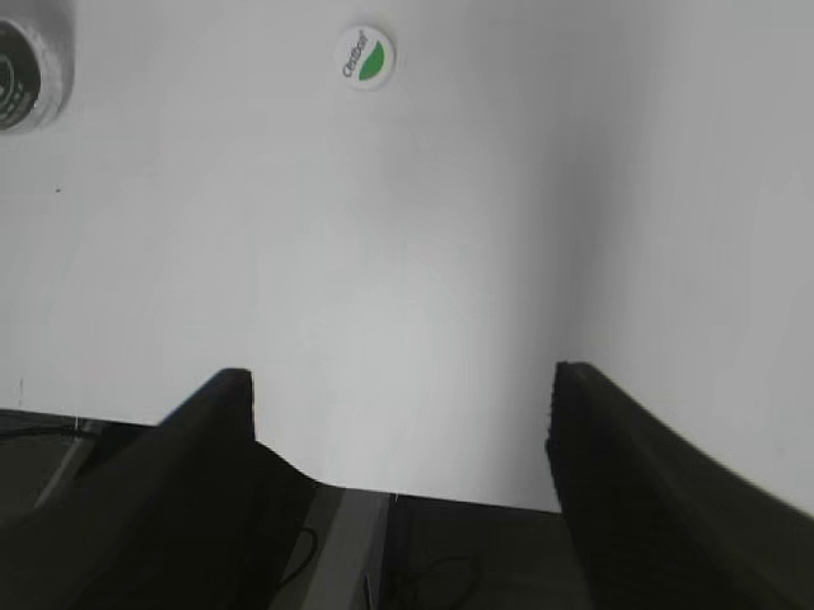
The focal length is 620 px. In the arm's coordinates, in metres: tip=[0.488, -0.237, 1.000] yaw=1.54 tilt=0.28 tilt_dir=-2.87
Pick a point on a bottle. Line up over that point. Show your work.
Bottle: pixel (34, 26)
Spot straight below the gripper: (430, 264)
Error right in the picture ≈ -0.200 m
Error up in the picture ≈ 0.122 m
Picture right, in the arm's axes = (cos(yaw), sin(yaw)) = (cos(1.54), sin(1.54)) = (0.031, 1.000)
Picture up, in the arm's axes = (-sin(yaw), cos(yaw)) = (-1.000, 0.031)
Move = error right · picture right + error up · picture up = -0.200 · (0.031, 1.000) + 0.122 · (-1.000, 0.031) = (-0.128, -0.196) m
New position = tip + move = (0.488, -0.237) + (-0.128, -0.196) = (0.360, -0.433) m
Distance to move = √((-0.128)² + (-0.196)²) = 0.234 m
Lined up before moving (within 0.02 m)? 0.234 ≥ 0.02, so no
